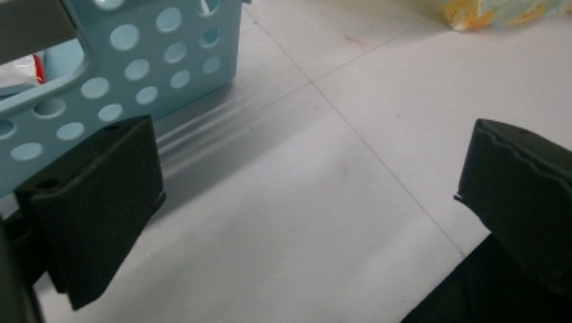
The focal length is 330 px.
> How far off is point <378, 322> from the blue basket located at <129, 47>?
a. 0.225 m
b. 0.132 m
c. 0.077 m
b
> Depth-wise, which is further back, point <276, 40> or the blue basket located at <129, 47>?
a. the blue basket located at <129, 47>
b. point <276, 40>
b
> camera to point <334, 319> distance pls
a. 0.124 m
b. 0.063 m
a
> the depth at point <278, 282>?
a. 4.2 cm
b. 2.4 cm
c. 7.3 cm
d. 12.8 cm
d
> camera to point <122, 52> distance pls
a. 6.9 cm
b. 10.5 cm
b
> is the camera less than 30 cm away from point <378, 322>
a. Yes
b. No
a
